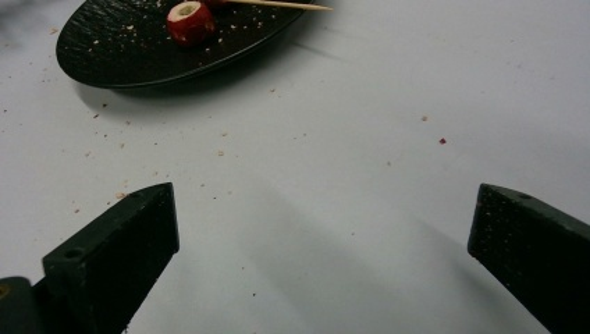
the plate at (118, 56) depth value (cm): 21.1
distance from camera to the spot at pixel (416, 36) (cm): 17.9
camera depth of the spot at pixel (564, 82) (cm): 13.9
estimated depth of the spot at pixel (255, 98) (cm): 17.7
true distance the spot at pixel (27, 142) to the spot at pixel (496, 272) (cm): 26.0
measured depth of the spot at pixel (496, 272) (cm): 7.9
